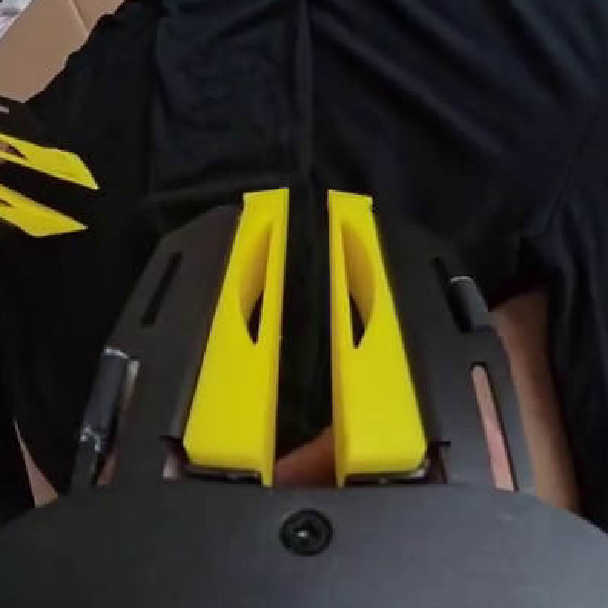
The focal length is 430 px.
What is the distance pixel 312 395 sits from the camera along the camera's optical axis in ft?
0.789

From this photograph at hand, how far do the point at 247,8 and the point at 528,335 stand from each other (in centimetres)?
35.0

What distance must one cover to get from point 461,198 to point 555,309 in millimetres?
79

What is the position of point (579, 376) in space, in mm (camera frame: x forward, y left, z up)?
(187, -132, -41)

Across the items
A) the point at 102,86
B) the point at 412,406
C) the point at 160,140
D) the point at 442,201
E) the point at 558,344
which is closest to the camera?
the point at 412,406

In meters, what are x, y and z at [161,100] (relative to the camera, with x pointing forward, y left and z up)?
(0.340, 0.129, 0.176)

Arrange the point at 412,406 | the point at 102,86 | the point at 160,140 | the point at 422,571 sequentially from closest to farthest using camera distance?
the point at 422,571
the point at 412,406
the point at 160,140
the point at 102,86

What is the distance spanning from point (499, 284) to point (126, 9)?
1.628 ft

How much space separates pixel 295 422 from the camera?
243 mm

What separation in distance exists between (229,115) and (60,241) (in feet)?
0.693

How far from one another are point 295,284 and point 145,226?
5.64 inches

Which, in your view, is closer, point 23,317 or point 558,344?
point 558,344

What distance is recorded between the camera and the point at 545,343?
0.204 meters

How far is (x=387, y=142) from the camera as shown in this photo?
25.2cm

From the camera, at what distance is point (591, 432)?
0.594 feet

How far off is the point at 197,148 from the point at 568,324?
28.0 cm

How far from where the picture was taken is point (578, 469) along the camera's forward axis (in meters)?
0.186

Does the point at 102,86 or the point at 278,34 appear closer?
the point at 278,34

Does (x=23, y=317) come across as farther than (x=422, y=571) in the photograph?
Yes

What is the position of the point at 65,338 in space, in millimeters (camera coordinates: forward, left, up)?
(348, 207, -38)

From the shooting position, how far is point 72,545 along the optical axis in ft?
0.161

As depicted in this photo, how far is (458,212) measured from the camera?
0.740 feet

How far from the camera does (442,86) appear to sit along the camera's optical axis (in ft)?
0.799
